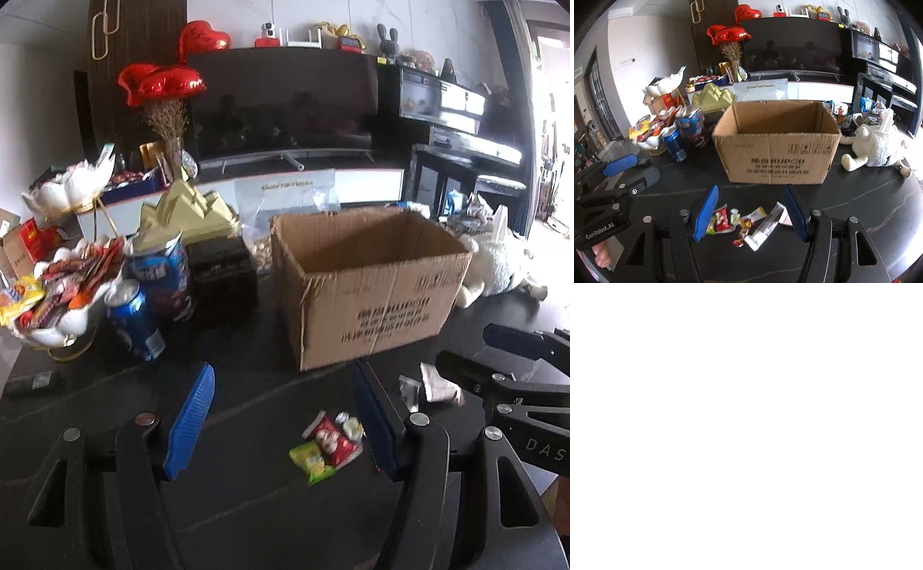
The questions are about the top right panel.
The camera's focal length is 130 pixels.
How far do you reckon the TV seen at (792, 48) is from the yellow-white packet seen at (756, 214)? 1650 millimetres
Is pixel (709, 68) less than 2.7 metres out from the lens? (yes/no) yes
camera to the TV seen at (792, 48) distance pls 1158 millimetres
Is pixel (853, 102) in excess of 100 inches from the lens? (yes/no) no
